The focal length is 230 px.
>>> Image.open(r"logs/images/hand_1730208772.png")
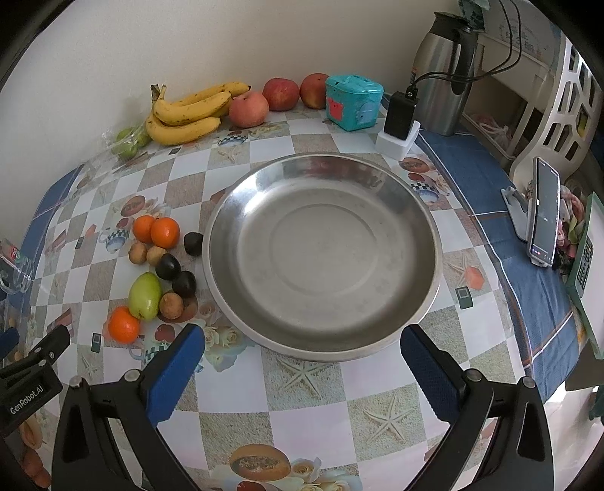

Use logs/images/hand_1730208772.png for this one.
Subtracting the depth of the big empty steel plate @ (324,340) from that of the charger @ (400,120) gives 3.0 inches.
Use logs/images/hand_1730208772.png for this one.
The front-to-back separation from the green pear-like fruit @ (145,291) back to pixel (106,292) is 1.3 inches.
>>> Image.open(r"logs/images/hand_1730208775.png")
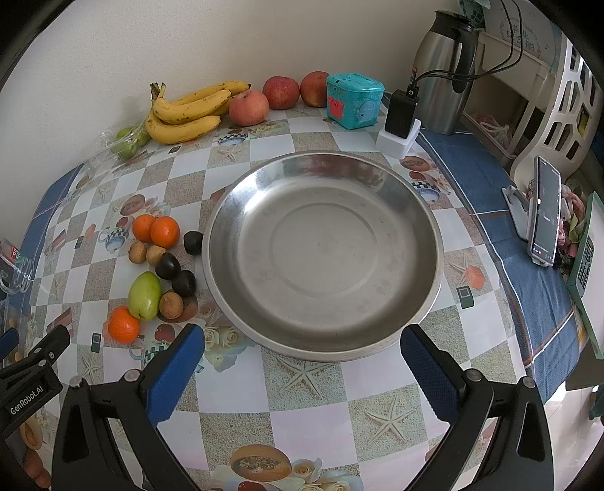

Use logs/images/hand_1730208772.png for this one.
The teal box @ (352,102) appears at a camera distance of 11.4 inches.
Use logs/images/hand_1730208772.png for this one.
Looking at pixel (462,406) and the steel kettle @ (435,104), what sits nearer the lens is pixel (462,406).
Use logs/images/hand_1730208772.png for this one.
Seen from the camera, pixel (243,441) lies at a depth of 5.8 inches.
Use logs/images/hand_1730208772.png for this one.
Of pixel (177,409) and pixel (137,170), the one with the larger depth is pixel (137,170).
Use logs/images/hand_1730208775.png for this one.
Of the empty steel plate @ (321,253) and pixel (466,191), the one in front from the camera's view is the empty steel plate @ (321,253).
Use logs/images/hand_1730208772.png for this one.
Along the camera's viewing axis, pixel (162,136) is 13.0 inches out.
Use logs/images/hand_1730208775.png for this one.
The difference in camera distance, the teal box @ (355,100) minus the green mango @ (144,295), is 4.1 inches.
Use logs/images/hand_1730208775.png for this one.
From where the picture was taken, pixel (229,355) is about 7.3 inches away.
